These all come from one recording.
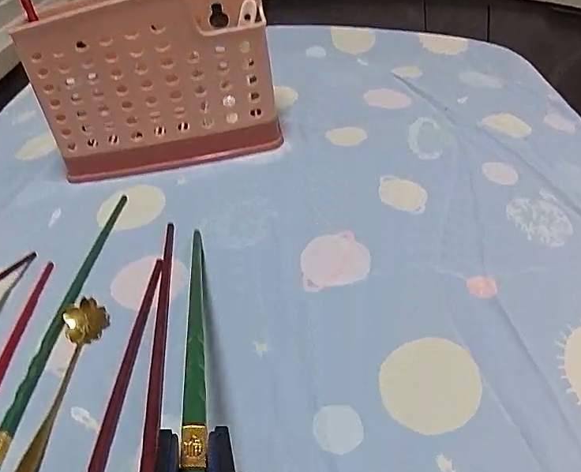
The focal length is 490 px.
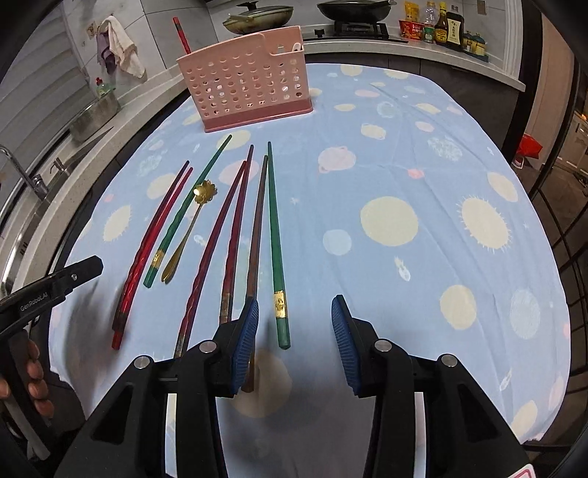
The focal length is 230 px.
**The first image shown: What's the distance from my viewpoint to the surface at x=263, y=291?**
Approximately 10.7 in.

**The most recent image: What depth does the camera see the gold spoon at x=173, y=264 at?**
About 7.5 in.

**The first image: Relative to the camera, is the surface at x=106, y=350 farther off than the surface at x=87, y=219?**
no

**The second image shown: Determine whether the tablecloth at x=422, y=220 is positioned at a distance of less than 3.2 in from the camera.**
no

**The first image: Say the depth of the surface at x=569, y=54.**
That's 31.0 in.

